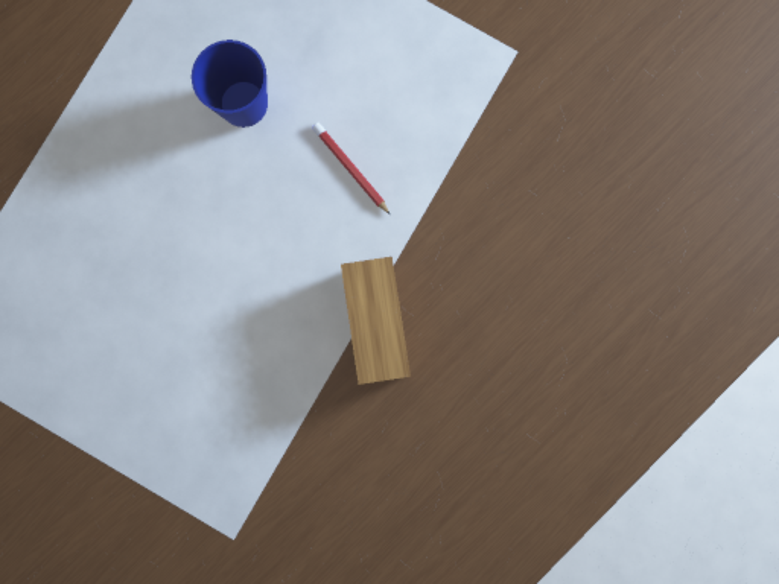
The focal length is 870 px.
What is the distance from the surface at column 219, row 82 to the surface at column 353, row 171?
Approx. 0.17 metres
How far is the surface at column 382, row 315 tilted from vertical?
Approx. 90 deg
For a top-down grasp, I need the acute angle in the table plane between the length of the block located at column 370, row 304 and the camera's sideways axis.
Approx. 81 deg
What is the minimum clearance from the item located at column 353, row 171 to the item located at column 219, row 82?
Approx. 0.05 metres
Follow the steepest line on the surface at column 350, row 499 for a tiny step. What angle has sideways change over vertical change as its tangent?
Approx. 90 deg
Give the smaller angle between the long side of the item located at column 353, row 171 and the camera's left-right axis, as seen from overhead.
Approx. 50 deg
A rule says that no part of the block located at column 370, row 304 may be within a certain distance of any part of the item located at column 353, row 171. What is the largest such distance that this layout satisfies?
Approx. 0.05 metres
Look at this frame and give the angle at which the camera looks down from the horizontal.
Approx. 85 deg
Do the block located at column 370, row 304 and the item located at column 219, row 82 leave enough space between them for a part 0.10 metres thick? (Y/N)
Y
